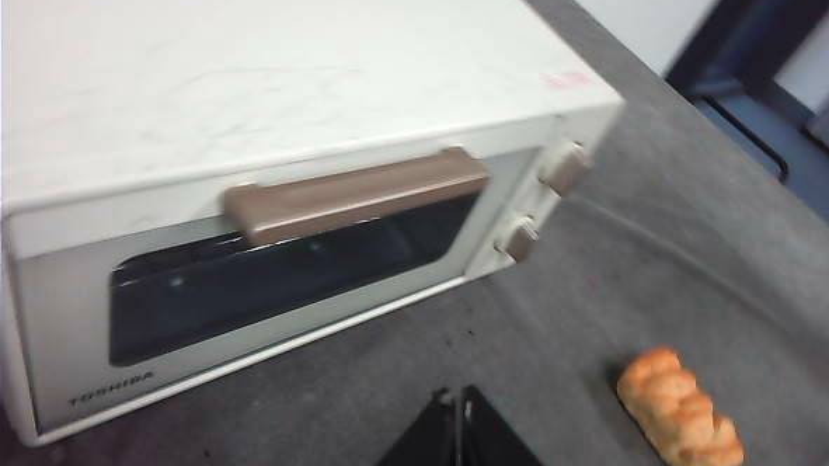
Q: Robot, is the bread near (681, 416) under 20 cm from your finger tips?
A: no
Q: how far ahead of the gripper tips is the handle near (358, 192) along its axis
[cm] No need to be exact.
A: 17 cm
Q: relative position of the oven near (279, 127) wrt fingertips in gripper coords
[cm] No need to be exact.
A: left 8 cm, then up 3 cm, then forward 17 cm
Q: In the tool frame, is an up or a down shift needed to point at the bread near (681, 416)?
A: down
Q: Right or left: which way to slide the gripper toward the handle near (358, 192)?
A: left
